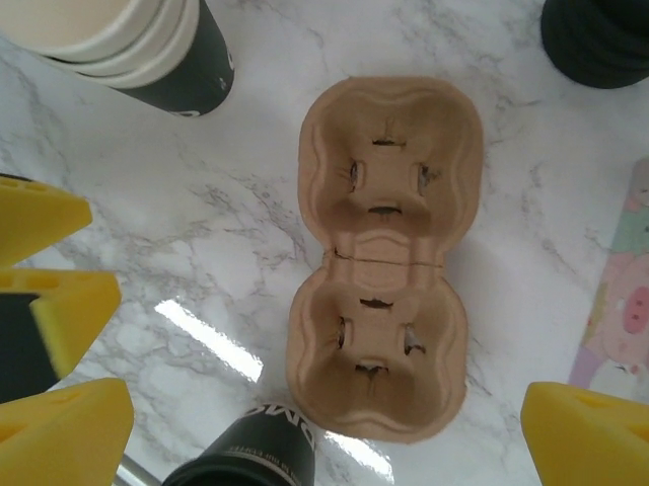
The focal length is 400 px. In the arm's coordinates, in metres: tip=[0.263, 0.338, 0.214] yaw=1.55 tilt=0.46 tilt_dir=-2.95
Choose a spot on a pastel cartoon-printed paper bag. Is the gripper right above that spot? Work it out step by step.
Pastel cartoon-printed paper bag: at (629, 294)
Spot straight below the gripper: (355, 304)
Gap right in the picture ≈ 0.187 m
Gap up in the picture ≈ 0.008 m
Picture right, in the arm's axes = (cos(yaw), sin(yaw)) = (cos(1.55), sin(1.55)) = (0.021, 1.000)
Picture up, in the arm's axes = (-sin(yaw), cos(yaw)) = (-1.000, 0.021)
Move = gap right × picture right + gap up × picture up = 0.187 × (0.021, 1.000) + 0.008 × (-1.000, 0.021) = (-0.004, 0.187) m
New position = tip + move = (0.263, 0.338) + (-0.004, 0.187) = (0.259, 0.525) m
Length of the move = √((-0.004)² + 0.187²) = 0.187 m
Lined up (within 0.02 m)? 0.187 ≥ 0.02, so no
